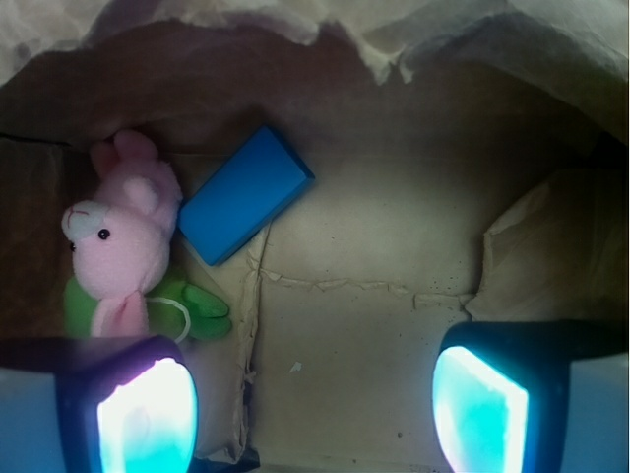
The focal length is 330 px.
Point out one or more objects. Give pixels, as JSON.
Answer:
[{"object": "blue block", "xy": [246, 194]}, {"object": "pink bunny", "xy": [120, 236]}, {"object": "green toy", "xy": [192, 305]}]

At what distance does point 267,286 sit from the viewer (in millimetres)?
190

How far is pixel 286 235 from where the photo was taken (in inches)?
7.34

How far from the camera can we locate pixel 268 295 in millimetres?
190
